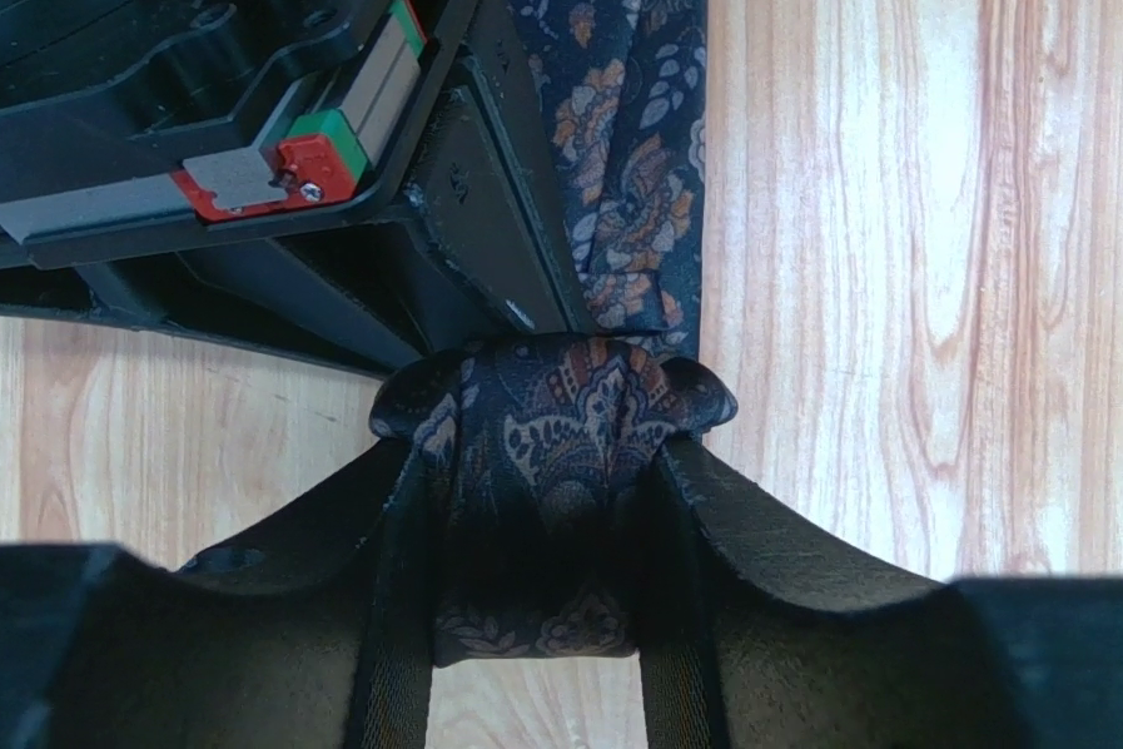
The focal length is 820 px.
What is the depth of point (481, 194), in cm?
11.4
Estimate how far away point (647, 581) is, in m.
0.116
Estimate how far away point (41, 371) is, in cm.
18.0
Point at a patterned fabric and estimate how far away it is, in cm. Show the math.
Position in the image: (537, 421)
Edges: (548, 336), (567, 654)
Span in the image = √((567 - 548)² + (654 - 336)²) = 319 px
Physical span ≈ 4.7 cm
Depth = focal length · physical span / span in the image = 820 · 4.7 / 319 = 12.1 cm
